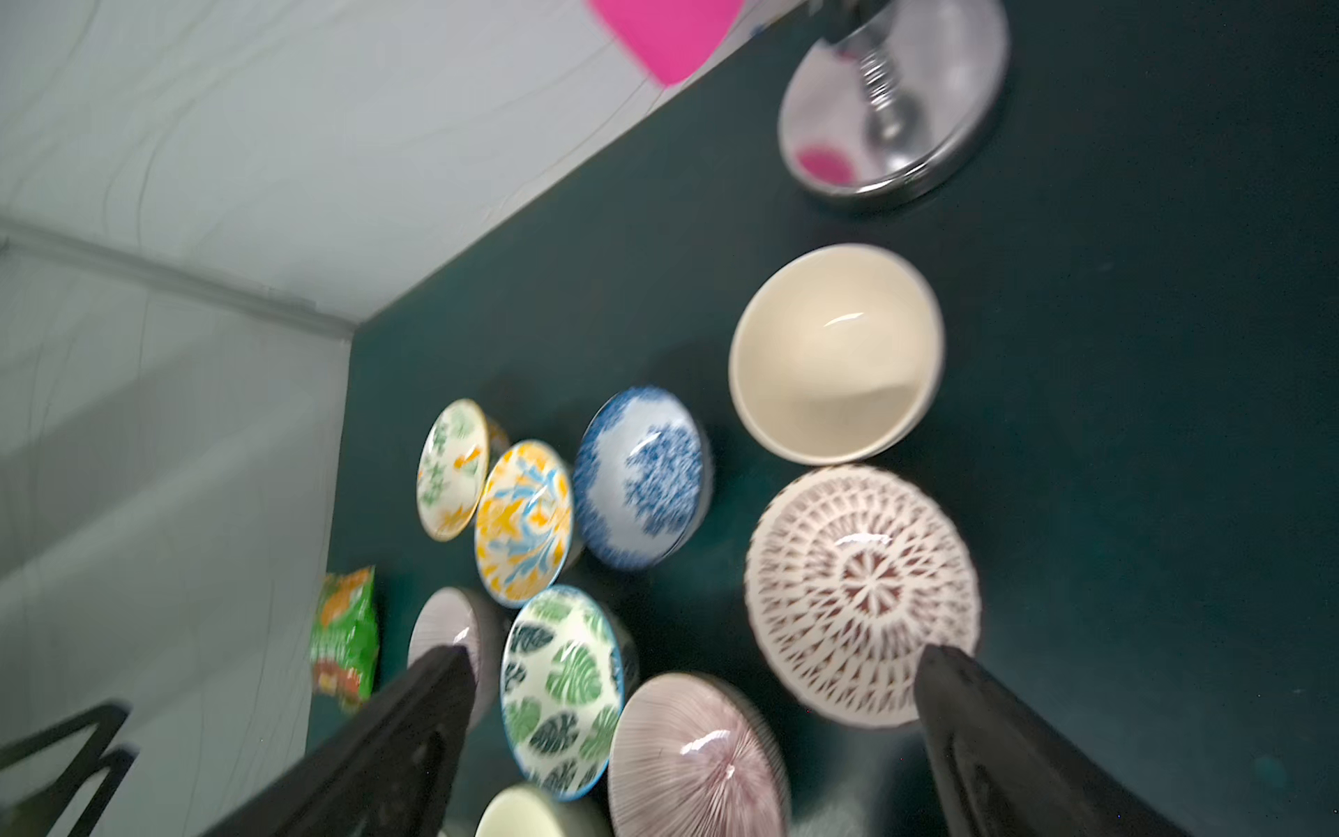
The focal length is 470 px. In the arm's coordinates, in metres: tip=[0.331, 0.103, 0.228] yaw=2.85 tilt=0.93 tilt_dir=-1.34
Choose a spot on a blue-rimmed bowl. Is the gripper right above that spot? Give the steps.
Blue-rimmed bowl: pixel (644, 457)
Where the gripper would land: (882, 613)
Gap right in the picture ≈ -0.155 m
Gap up in the picture ≈ 0.095 m
Picture right, in the arm's axes = (cos(yaw), sin(yaw)) = (cos(2.85), sin(2.85)) = (-0.958, 0.287)
Picture up, in the arm's axes = (-sin(yaw), cos(yaw)) = (-0.287, -0.958)
Move = gap right · picture right + gap up · picture up = -0.155 · (-0.958, 0.287) + 0.095 · (-0.287, -0.958) = (0.121, -0.135) m
New position = tip + move = (0.331, 0.103) + (0.121, -0.135) = (0.452, -0.032) m
Distance to move = √(0.121² + (-0.135)²) = 0.181 m
Lined up (within 0.02 m)? 0.181 ≥ 0.02, so no
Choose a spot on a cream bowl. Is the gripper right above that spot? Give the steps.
Cream bowl: pixel (839, 333)
Where the gripper would land: (882, 613)
Gap right in the picture ≈ -0.009 m
Gap up in the picture ≈ 0.158 m
Picture right, in the arm's axes = (cos(yaw), sin(yaw)) = (cos(2.85), sin(2.85)) = (-0.958, 0.287)
Picture up, in the arm's axes = (-sin(yaw), cos(yaw)) = (-0.287, -0.958)
Move = gap right · picture right + gap up · picture up = -0.009 · (-0.958, 0.287) + 0.158 · (-0.287, -0.958) = (-0.037, -0.154) m
New position = tip + move = (0.331, 0.103) + (-0.037, -0.154) = (0.294, -0.051) m
Distance to move = √((-0.037)² + (-0.154)²) = 0.158 m
Lined up (within 0.02 m)? 0.158 ≥ 0.02, so no
